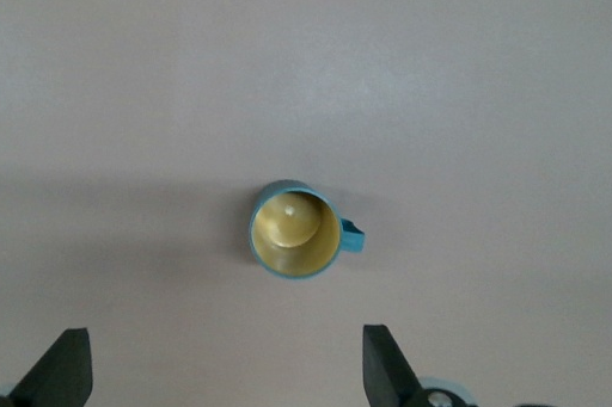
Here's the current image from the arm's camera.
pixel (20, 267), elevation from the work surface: 0.0 inches.
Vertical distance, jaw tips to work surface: 13.1 inches.
